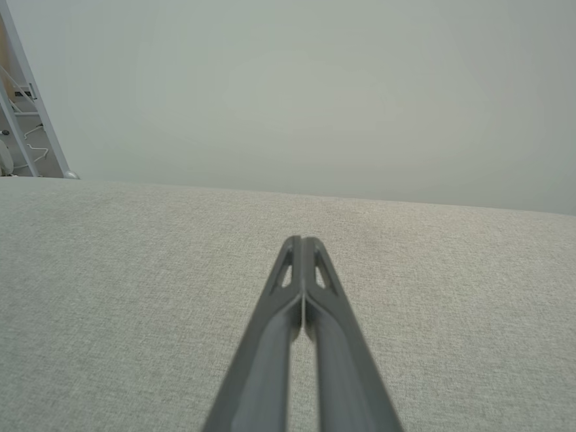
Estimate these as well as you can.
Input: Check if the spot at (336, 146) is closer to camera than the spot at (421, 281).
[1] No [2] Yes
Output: 1
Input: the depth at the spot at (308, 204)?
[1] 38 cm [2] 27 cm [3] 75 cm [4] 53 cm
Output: 1
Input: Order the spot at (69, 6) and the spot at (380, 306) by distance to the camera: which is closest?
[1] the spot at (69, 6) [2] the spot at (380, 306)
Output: 2
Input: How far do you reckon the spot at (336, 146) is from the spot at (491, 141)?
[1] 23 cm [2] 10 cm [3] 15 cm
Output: 1
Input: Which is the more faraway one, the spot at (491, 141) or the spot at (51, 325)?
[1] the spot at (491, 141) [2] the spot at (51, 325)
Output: 1
